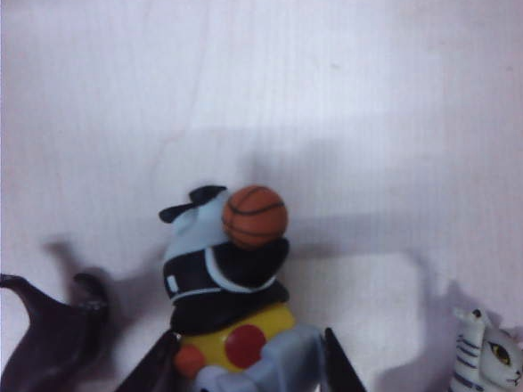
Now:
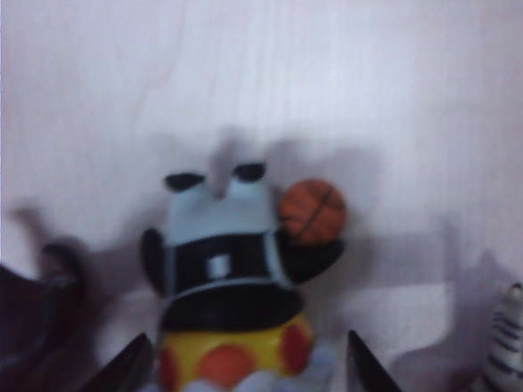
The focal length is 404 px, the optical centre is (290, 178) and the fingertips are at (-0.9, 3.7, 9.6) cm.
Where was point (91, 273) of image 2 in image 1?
[115, 299]
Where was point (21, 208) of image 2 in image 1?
[55, 243]
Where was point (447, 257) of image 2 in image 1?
[419, 286]
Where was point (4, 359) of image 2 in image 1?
[45, 370]
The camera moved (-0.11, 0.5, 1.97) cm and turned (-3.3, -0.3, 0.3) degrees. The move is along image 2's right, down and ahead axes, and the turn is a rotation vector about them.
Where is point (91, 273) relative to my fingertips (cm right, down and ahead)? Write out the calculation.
Same point in image 1: (115, 299)
Lens distortion: small
Corrected for the turn = (115, 299) rotated by (3.3, 0.3, -0.3) degrees = (121, 275)
Shift in x = 121 - 91 = 30 px
Pixels from centre = 121 - 290 = -169 px
Depth = (focal length * move right - pixels from centre * move ahead) / shift = (404 * (-0.11) - (-169) * 1.97) / 30 = (-44.44 - (-332.93)) / 30 = 288.49 / 30 = 9.6 cm
Right of the camera = (x - centre x) * depth / focal length = (91 - 290) * 9.6 / 404 = -4.7 cm
Down from the camera = (y - centre y) * depth / focal length = (273 - 178) * 9.6 / 404 = 2.3 cm
Offset = (right, down, depth) - fingertips = (-4.7, 2.3, 9.6) - (-0.9, 3.7, 9.6) = (-3.8, -1.4, 0.0) cm
Would the fingertips close on that exact spot? maybe
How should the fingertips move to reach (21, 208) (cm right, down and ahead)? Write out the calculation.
Same point in image 1: (55, 243)
Lens distortion: small
Corrected for the turn = (55, 243) rotated by (3.3, 0.3, -0.3) degrees = (60, 220)
Shift in x = 60 - 21 = 39 px
Pixels from centre = 60 - 290 = -230 px
Depth = (focal length * move right - pixels from centre * move ahead) / shift = (404 * (-0.11) - (-230) * 1.97) / 39 = (-44.44 - (-453.1)) / 39 = 408.66 / 39 = 10.5 cm
Right of the camera = (x - centre x) * depth / focal length = (21 - 290) * 10.5 / 404 = -7.0 cm
Down from the camera = (y - centre y) * depth / focal length = (208 - 178) * 10.5 / 404 = 0.8 cm
Offset = (right, down, depth) - fingertips = (-7.0, 0.8, 10.5) - (-0.9, 3.7, 9.6) = (-6.1, -2.9, 0.9) cm
Would the fingertips close on that exact spot? no
